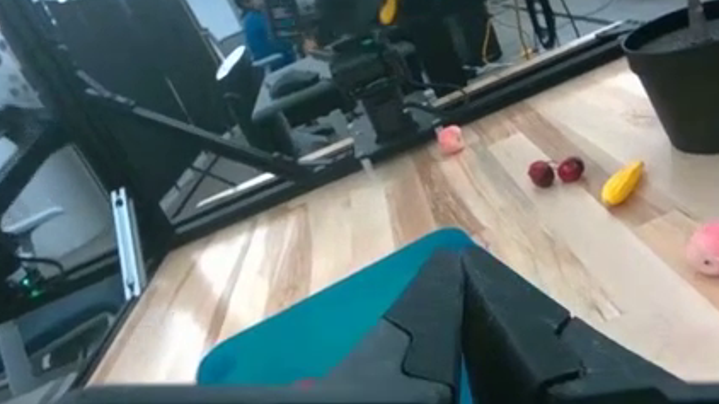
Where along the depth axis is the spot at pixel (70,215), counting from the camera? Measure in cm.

369.2 centimetres.

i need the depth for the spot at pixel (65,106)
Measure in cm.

70.7 centimetres.

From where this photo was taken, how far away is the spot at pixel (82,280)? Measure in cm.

81.1 centimetres.

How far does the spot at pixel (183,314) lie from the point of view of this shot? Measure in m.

0.592 metres.

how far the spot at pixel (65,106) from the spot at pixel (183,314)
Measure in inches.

12.5 inches.

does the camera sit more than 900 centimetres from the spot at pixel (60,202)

No.

